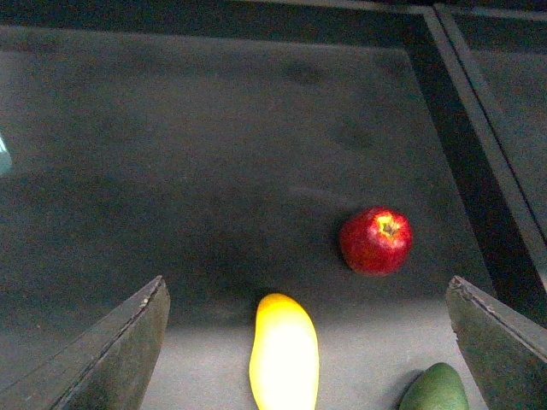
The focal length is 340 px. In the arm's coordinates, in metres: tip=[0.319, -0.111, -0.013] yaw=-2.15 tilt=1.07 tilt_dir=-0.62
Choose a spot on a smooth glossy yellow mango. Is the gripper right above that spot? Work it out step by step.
Smooth glossy yellow mango: pixel (284, 354)
Where the gripper would land: (260, 368)
Gap right in the picture ≈ 0.020 m
Gap up in the picture ≈ 0.012 m
Picture right, in the arm's axes = (cos(yaw), sin(yaw)) = (cos(-2.15), sin(-2.15)) = (-0.547, -0.837)
Picture up, in the arm's axes = (-sin(yaw), cos(yaw)) = (0.837, -0.547)
Move = gap right × picture right + gap up × picture up = 0.020 × (-0.547, -0.837) + 0.012 × (0.837, -0.547) = (-0.001, -0.023) m
New position = tip + move = (0.319, -0.111) + (-0.001, -0.023) = (0.318, -0.134) m
Length of the move = √((-0.001)² + (-0.023)²) = 0.023 m
Lined up (within 0.02 m)? 0.023 ≥ 0.02, so no
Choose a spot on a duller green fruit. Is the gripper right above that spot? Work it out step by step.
Duller green fruit: pixel (436, 389)
Where the gripper would land: (260, 368)
Gap right in the picture ≈ 0.159 m
Gap up in the picture ≈ -0.013 m
Picture right, in the arm's axes = (cos(yaw), sin(yaw)) = (cos(-2.15), sin(-2.15)) = (-0.547, -0.837)
Picture up, in the arm's axes = (-sin(yaw), cos(yaw)) = (0.837, -0.547)
Move = gap right × picture right + gap up × picture up = 0.159 × (-0.547, -0.837) + (-0.013) × (0.837, -0.547) = (-0.098, -0.126) m
New position = tip + move = (0.319, -0.111) + (-0.098, -0.126) = (0.221, -0.237) m
Length of the move = √((-0.098)² + (-0.126)²) = 0.160 m
Lined up (within 0.02 m)? 0.160 ≥ 0.02, so no
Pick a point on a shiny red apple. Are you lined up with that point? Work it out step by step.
Shiny red apple: pixel (376, 242)
Where the gripper would land: (260, 368)
Gap right in the picture ≈ 0.108 m
Gap up in the picture ≈ 0.112 m
Picture right, in the arm's axes = (cos(yaw), sin(yaw)) = (cos(-2.15), sin(-2.15)) = (-0.547, -0.837)
Picture up, in the arm's axes = (-sin(yaw), cos(yaw)) = (0.837, -0.547)
Move = gap right × picture right + gap up × picture up = 0.108 × (-0.547, -0.837) + 0.112 × (0.837, -0.547) = (0.035, -0.152) m
New position = tip + move = (0.319, -0.111) + (0.035, -0.152) = (0.354, -0.263) m
Length of the move = √(0.035² + (-0.152)²) = 0.156 m
Lined up (within 0.02 m)? 0.156 ≥ 0.02, so no
